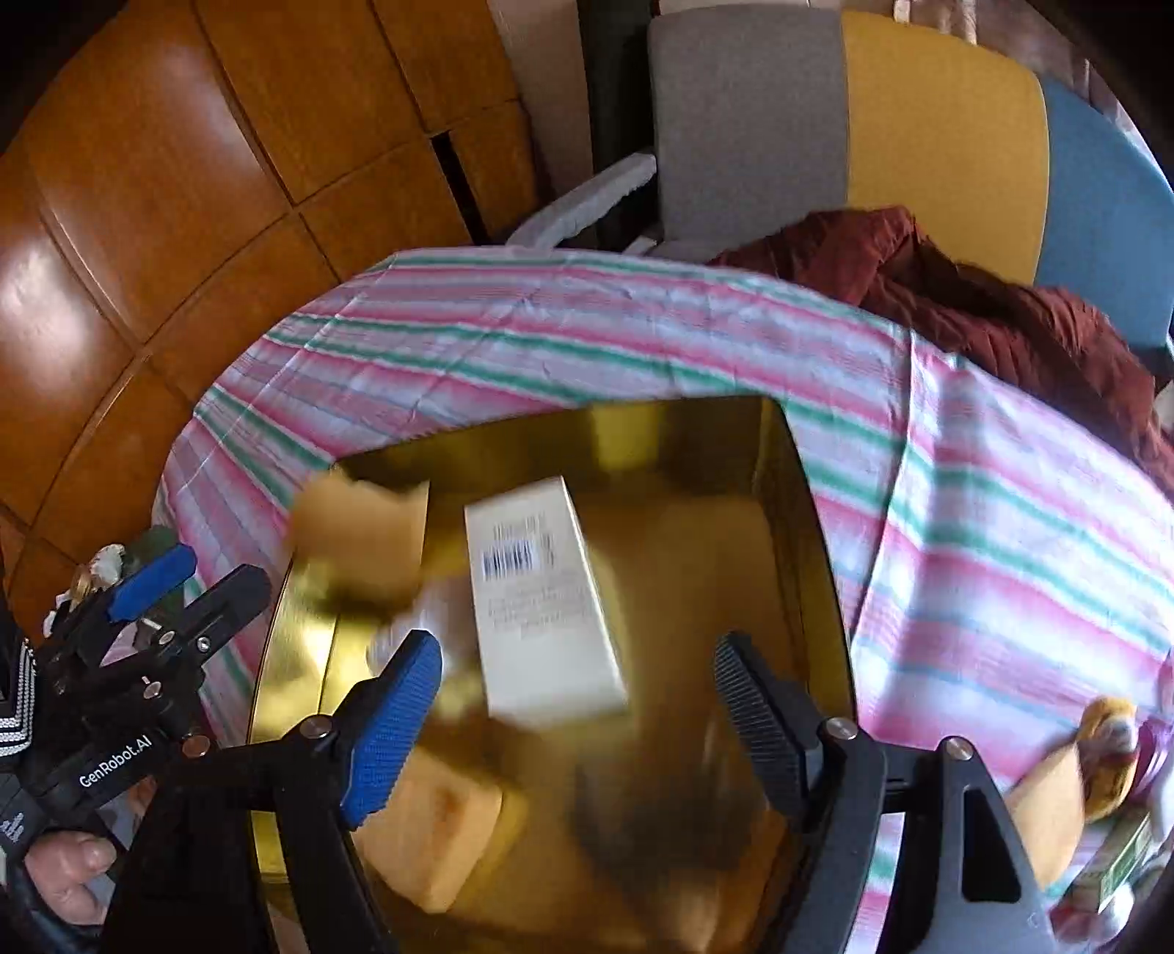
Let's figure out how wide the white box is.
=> Approximately 5.2 centimetres
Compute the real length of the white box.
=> Approximately 10.6 centimetres
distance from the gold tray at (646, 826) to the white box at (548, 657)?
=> Approximately 9.4 centimetres
